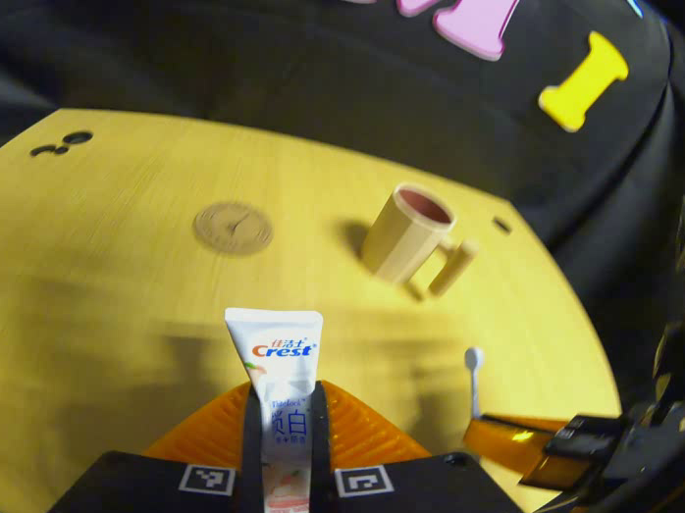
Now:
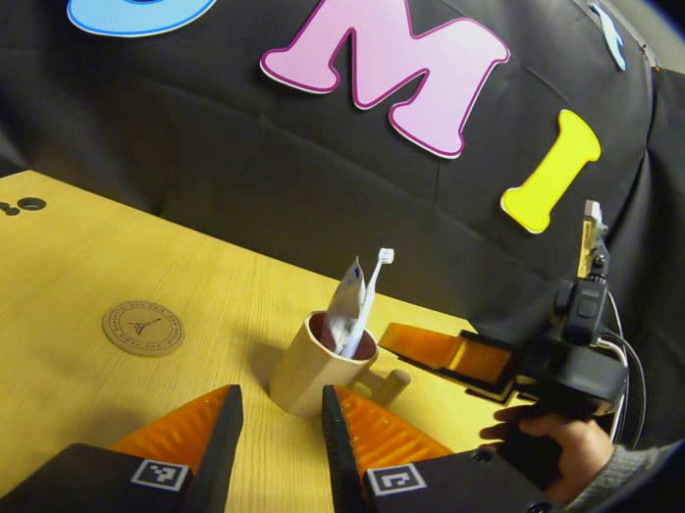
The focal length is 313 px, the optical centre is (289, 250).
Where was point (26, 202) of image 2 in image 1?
[72, 138]
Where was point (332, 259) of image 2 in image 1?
[388, 143]
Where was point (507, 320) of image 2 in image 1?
[546, 205]
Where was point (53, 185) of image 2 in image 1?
[92, 115]
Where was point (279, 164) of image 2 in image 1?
[329, 61]
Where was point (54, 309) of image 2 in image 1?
[145, 228]
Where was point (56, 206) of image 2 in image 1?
[103, 133]
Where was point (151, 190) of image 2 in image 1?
[198, 99]
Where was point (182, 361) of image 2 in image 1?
[279, 252]
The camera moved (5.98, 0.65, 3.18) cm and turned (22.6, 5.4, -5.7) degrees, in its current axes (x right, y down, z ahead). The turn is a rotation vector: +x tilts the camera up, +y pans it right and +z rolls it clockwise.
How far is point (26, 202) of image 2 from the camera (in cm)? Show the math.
In image 1: (72, 138)
Lens distortion: too large to triangulate
Depth by eye ≈ 38.5 cm
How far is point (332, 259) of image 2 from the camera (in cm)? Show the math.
In image 1: (388, 143)
Lens distortion: too large to triangulate
Depth by eye ≈ 59.3 cm
